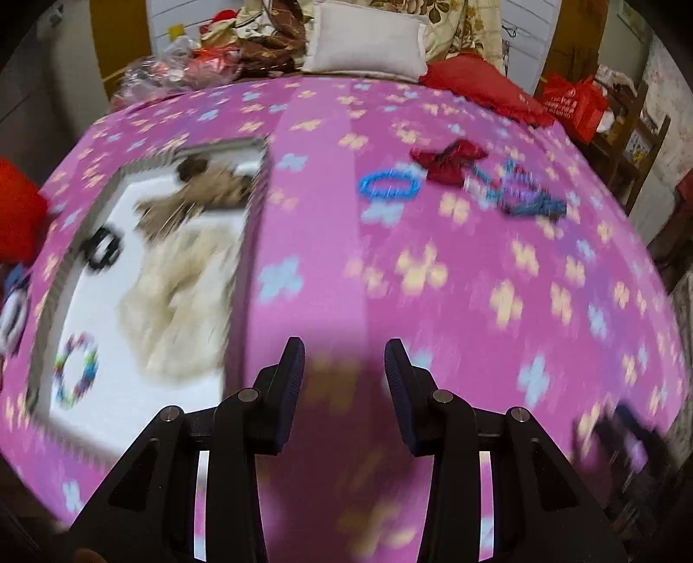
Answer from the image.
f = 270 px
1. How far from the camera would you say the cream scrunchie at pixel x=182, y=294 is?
6.3 in
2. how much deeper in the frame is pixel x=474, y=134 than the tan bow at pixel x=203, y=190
7.2 in
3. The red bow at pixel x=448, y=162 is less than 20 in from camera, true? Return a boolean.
True
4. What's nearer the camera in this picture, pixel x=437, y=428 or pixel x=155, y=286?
Pixel x=437, y=428
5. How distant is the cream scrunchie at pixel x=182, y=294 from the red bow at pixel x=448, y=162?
12.5 in
